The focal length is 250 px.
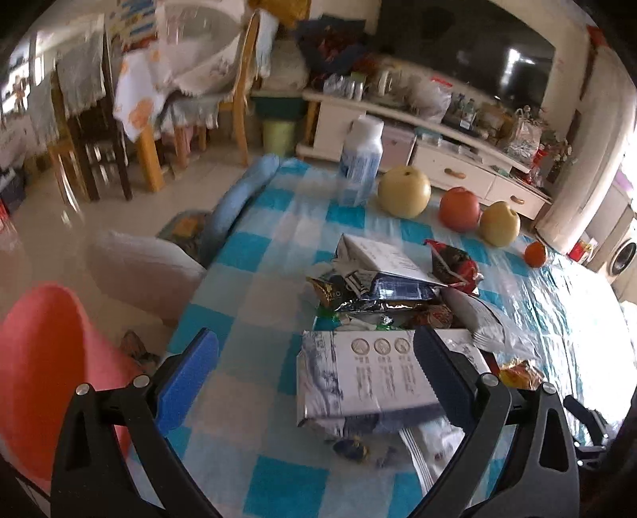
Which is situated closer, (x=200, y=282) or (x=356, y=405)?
(x=356, y=405)

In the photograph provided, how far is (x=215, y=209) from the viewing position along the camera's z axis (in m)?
0.318

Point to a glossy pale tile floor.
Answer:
[60,223]

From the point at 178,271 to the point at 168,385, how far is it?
0.217m

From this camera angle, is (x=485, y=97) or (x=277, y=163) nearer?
(x=277, y=163)

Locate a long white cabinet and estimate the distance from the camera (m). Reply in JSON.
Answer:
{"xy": [438, 159], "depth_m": 1.179}

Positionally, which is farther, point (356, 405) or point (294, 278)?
point (294, 278)

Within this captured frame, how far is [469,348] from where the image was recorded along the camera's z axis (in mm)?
145

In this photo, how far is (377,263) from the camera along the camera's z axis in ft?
0.595

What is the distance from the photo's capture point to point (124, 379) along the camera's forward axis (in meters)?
0.164

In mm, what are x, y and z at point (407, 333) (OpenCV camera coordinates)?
(61, 49, 149)

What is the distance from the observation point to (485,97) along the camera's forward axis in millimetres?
1017

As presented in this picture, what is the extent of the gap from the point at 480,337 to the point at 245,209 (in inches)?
12.80

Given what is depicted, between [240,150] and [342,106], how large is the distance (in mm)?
612

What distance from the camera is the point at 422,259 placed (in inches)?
12.21

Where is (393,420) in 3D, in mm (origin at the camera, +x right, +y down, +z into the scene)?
(44, 89, 110)

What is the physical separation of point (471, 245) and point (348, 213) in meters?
0.217

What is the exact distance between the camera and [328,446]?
152mm

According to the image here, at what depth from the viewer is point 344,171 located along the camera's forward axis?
0.330 meters
